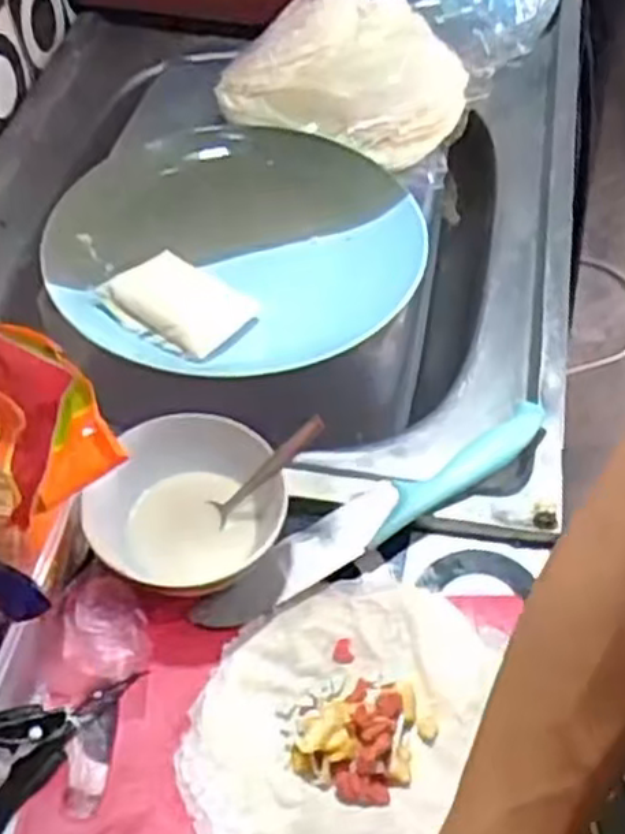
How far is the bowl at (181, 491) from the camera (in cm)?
55.3
